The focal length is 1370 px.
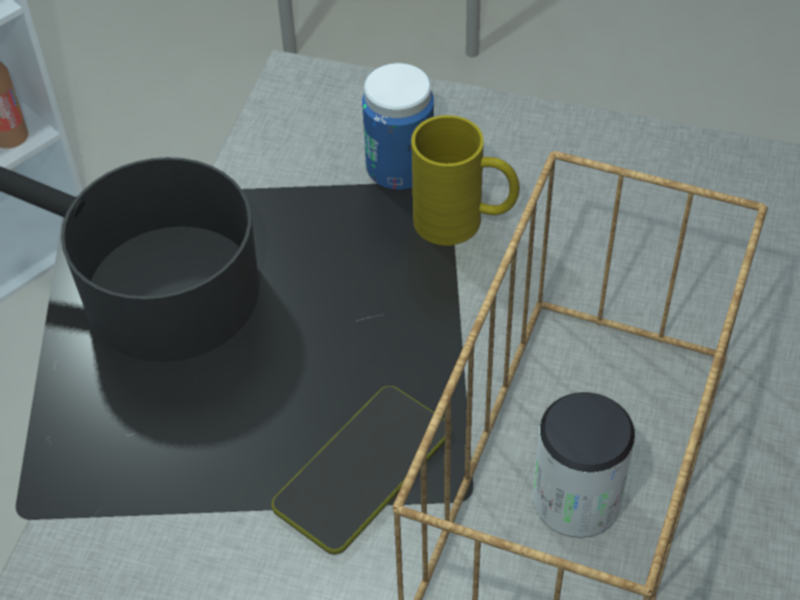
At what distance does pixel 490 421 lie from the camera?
1.191 metres

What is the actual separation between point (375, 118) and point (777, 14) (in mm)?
1855

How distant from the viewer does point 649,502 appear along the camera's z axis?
1146mm

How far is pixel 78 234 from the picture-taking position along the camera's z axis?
126.2 centimetres

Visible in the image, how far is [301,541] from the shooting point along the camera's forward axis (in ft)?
3.708

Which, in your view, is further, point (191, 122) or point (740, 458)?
point (191, 122)

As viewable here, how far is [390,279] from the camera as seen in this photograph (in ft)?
4.275

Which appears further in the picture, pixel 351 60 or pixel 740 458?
pixel 351 60

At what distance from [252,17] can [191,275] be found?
1.738 m

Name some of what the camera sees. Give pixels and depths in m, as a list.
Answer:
- mug (455,185): 1.263 m
- jar (394,121): 1.299 m

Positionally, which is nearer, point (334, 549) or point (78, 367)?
point (334, 549)

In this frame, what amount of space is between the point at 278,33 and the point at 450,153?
5.478 feet

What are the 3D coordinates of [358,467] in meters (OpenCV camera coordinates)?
(-0.035, 0.142, 1.163)

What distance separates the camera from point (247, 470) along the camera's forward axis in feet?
3.850

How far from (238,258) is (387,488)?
0.241 m

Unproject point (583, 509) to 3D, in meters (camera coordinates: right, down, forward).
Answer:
(0.146, 0.166, 1.087)

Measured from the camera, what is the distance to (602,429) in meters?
1.062

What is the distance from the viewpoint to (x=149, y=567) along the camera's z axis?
1118mm
